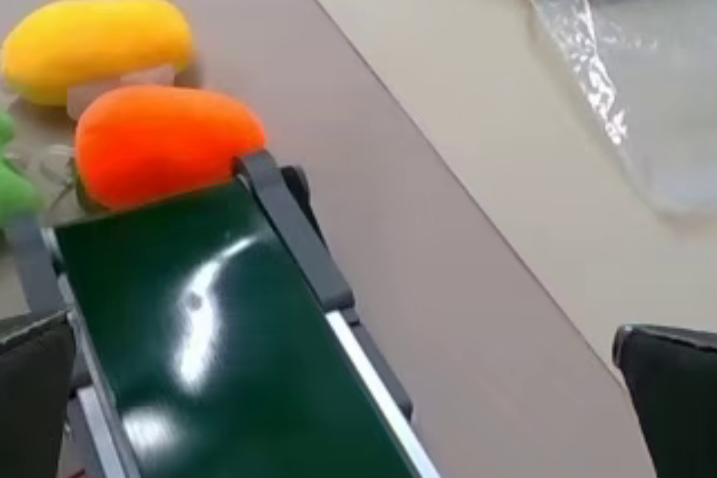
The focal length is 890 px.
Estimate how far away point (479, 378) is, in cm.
37.4
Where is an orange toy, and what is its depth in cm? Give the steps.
Location: (153, 144)
Opposite edges: (77, 160), (251, 113)
Apparent size = sqrt((251 - 77)**2 + (160 - 113)**2) = 180 px
Physical size ~ 9.0 cm
Distance = focal length * physical size / apparent size = 890 * 9.0 / 180 = 44.5 cm
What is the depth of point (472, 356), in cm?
38.2
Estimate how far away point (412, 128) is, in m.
0.49
